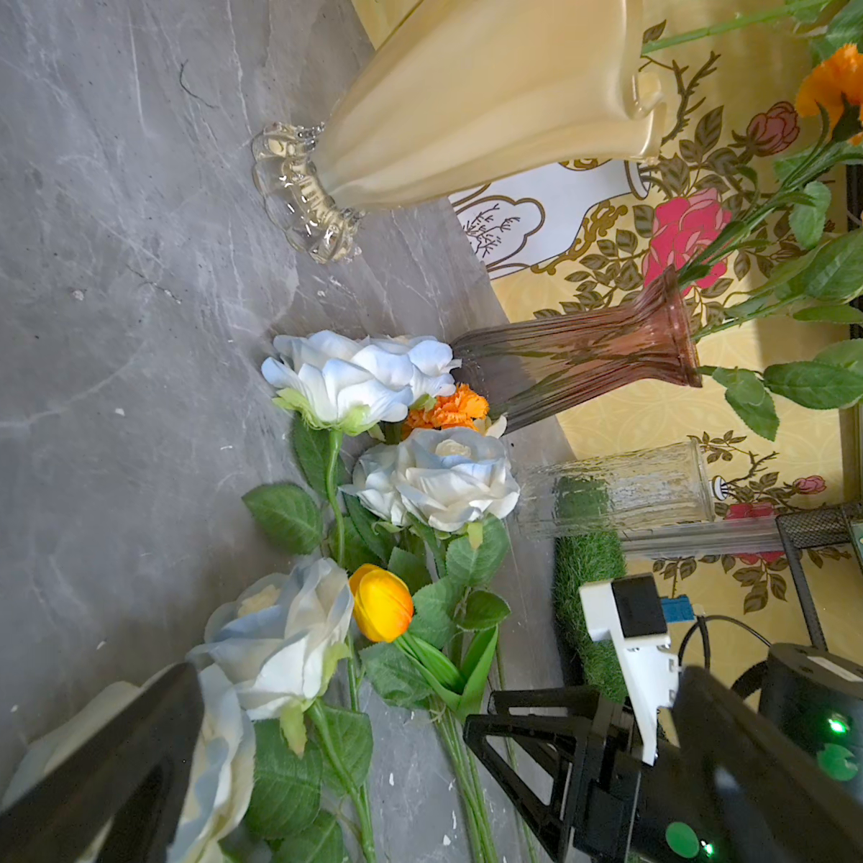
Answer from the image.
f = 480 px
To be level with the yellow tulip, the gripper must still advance 14 cm.
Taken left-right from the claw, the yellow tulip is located 3 cm to the left.
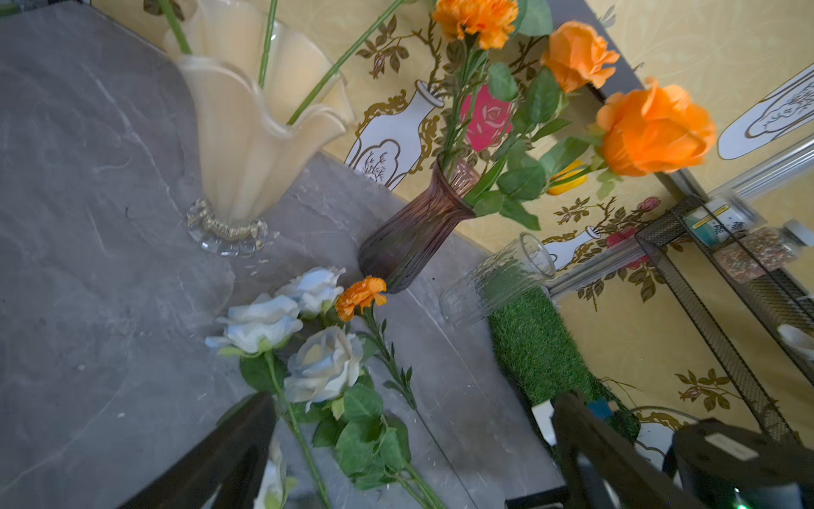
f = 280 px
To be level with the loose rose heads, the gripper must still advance 13 cm.
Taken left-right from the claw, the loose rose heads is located 8 cm to the left.
